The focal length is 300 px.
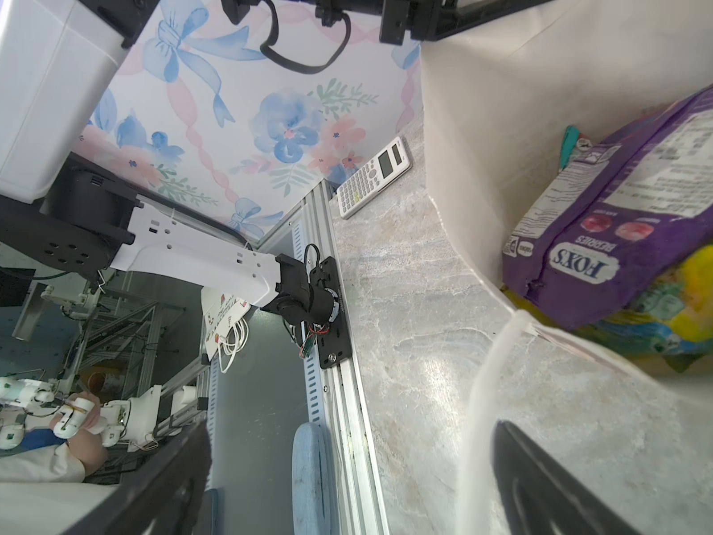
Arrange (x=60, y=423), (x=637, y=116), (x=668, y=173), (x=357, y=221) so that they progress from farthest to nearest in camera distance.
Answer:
(x=60, y=423) > (x=357, y=221) > (x=637, y=116) > (x=668, y=173)

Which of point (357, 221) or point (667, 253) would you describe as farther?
point (357, 221)

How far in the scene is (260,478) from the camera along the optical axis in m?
0.560

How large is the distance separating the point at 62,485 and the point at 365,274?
100.7 centimetres

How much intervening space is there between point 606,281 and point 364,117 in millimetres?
563

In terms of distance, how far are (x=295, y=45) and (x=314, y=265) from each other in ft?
1.211

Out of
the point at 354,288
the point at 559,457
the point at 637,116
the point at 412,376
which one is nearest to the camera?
the point at 637,116

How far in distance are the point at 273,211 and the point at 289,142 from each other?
0.195 meters

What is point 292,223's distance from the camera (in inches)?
29.85

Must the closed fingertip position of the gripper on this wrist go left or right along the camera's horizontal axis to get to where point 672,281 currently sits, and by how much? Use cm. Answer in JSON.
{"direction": "right", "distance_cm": 14.1}

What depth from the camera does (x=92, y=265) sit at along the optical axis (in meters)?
0.304

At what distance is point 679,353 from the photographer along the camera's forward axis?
0.469 ft

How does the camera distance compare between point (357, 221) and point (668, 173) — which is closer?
point (668, 173)

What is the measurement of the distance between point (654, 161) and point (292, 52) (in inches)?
20.21

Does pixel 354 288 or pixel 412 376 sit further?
pixel 354 288

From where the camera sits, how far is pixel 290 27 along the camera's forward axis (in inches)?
18.65

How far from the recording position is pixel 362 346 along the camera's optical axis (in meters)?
0.492

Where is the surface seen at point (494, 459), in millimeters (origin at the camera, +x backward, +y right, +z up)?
(-100, 46, -60)

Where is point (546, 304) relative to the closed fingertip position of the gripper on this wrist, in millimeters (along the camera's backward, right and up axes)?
(-94, 119, 29)

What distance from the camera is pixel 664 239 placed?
5.55 inches

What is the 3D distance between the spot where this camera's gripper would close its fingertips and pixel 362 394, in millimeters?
393

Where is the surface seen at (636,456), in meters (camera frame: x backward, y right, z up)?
(-0.256, 0.239, -0.150)

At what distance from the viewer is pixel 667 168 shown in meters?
0.160

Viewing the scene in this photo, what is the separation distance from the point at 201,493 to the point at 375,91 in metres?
0.630

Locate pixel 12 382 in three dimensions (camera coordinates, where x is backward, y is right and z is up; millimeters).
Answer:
(-621, -717, -224)

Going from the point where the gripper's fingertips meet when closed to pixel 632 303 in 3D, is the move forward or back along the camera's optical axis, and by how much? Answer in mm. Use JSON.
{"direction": "forward", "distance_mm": 51}

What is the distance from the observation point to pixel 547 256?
0.197 m
